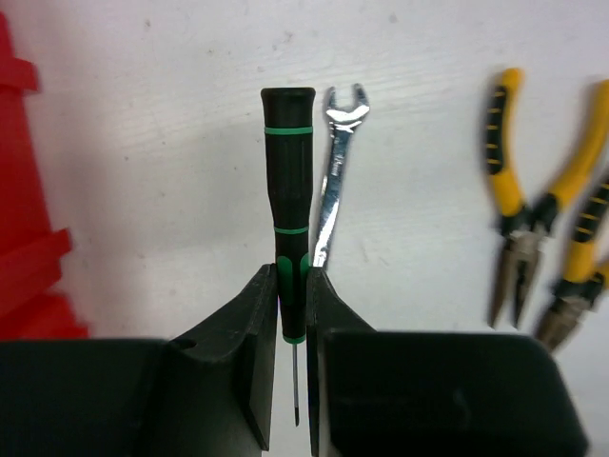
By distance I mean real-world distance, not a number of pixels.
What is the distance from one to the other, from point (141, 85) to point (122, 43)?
0.022 m

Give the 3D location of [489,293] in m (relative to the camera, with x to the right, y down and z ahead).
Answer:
(0.123, 0.040, 0.248)

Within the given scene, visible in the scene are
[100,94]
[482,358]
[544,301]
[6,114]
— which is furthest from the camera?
[544,301]

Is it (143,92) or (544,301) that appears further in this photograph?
(544,301)

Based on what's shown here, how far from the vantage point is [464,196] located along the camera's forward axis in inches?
9.07

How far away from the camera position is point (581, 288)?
0.241 metres

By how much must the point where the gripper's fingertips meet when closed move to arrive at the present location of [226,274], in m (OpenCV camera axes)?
(-0.044, 0.009, 0.082)

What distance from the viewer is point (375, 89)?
0.211 metres

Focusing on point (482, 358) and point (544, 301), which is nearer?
point (482, 358)

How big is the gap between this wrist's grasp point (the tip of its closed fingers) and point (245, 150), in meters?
0.095

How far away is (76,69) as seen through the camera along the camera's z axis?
7.74 inches

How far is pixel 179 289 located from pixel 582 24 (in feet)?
0.934

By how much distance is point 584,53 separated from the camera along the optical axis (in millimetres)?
215

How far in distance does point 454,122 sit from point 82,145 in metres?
0.214

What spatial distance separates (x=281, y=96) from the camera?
3.89 inches

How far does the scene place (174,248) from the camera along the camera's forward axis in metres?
0.224

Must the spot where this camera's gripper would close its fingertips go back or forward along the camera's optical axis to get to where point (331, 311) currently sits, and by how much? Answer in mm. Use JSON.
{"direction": "back", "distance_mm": 54}

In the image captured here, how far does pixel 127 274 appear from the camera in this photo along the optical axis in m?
0.226

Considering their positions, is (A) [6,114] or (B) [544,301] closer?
(A) [6,114]

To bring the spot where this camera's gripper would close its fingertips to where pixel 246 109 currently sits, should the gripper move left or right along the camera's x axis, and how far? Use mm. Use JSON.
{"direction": "left", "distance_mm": 28}

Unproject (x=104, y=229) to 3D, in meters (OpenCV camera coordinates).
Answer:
(-0.120, -0.002, 0.218)

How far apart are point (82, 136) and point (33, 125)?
25mm

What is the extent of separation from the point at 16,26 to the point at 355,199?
20.1cm

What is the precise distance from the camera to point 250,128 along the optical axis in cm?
21.1

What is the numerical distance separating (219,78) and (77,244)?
0.128 meters

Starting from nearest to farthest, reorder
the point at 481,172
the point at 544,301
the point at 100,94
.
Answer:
1. the point at 100,94
2. the point at 481,172
3. the point at 544,301

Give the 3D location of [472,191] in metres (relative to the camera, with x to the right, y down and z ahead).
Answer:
(0.103, -0.026, 0.230)
